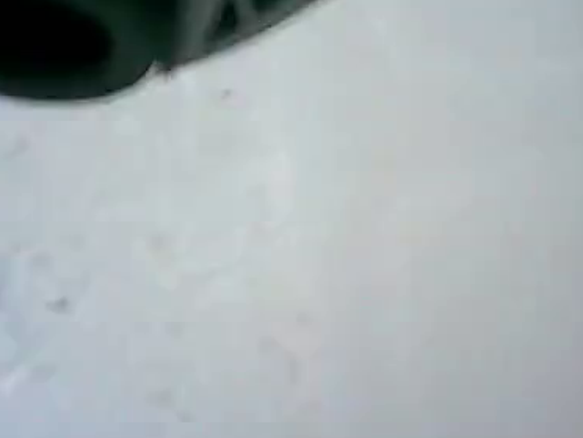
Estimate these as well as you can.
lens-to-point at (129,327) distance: 25 centimetres
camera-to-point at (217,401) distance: 24 centimetres
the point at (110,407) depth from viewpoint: 25 centimetres
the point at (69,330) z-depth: 25 centimetres
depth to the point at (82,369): 25 centimetres
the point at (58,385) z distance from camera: 25 centimetres
